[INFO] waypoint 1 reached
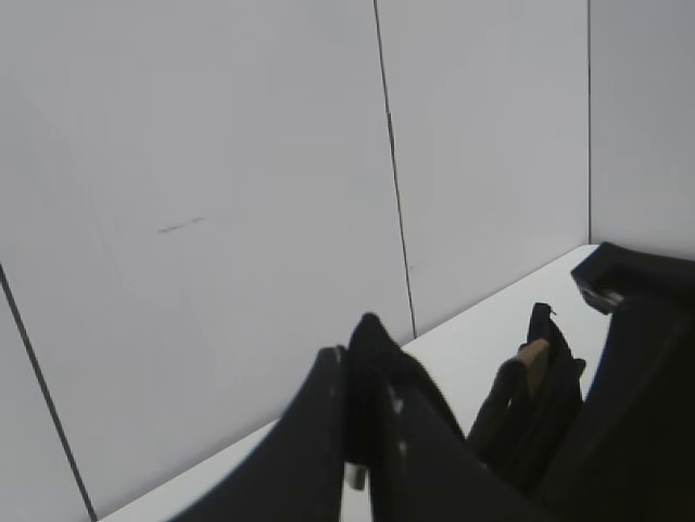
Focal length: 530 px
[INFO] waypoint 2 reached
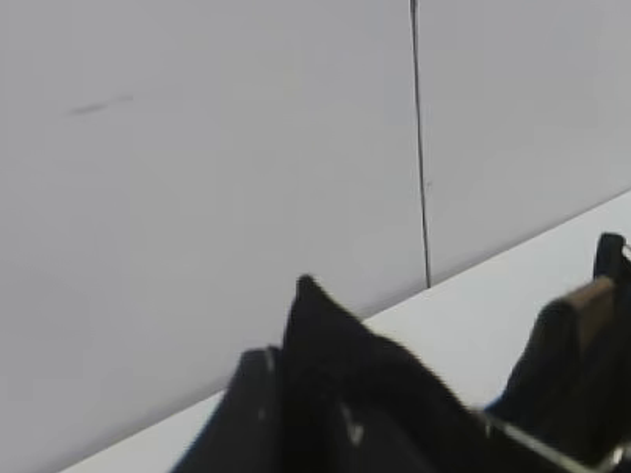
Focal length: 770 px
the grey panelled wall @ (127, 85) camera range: 51.8 centimetres
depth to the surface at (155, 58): 52.4 centimetres
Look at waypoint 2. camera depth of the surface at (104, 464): 55.9 centimetres
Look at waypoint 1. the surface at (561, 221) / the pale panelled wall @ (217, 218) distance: 60.4 centimetres
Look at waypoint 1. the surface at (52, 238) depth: 45.8 centimetres
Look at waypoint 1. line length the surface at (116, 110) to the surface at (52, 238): 12.3 centimetres
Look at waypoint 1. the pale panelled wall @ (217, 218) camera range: 54.2 centimetres
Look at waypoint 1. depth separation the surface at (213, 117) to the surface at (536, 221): 33.4 centimetres
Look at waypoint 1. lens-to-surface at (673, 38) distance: 76.0 centimetres
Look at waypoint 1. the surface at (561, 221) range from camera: 89.6 centimetres
